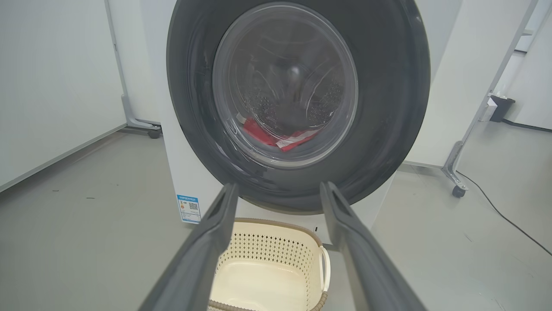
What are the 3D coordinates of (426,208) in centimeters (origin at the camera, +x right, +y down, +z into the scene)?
(58.2, 22.6, 79.9)

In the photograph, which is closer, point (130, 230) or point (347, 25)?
point (347, 25)

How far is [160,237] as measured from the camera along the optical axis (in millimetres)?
565

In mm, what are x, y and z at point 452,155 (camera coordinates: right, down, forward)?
(837, 28, 975)

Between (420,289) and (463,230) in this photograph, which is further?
(463,230)

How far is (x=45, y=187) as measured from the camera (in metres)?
0.662

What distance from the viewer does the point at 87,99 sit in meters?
0.753

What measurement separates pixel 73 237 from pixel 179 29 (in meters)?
0.602

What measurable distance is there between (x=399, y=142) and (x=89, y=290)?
0.688m

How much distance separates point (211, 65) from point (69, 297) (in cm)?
56.6

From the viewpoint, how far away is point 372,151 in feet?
1.240

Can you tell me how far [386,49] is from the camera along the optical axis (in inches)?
12.47

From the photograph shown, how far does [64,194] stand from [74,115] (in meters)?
0.276

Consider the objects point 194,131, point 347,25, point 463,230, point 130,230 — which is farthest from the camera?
point 463,230

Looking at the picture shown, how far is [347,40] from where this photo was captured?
0.345 m

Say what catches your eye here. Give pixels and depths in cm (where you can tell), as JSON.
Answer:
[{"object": "black cable", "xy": [500, 211]}, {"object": "blue label sticker", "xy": [189, 208], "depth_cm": 58.1}, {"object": "empty cream basket", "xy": [268, 272], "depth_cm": 50.8}]

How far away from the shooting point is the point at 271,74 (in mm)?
437

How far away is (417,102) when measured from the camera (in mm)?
305
